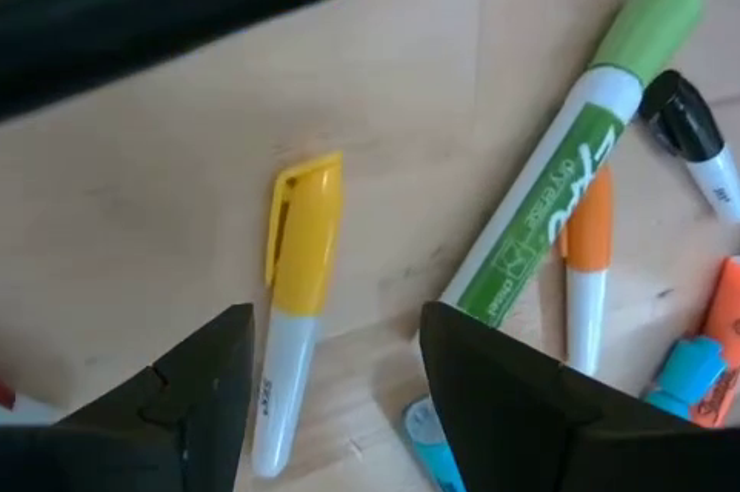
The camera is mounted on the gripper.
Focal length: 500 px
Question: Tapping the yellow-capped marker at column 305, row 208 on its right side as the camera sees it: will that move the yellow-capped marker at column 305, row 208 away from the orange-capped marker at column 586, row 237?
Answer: Yes

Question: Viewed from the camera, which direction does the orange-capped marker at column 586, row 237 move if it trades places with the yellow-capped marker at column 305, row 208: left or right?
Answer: Left

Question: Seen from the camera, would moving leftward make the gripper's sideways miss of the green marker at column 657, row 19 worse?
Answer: Yes

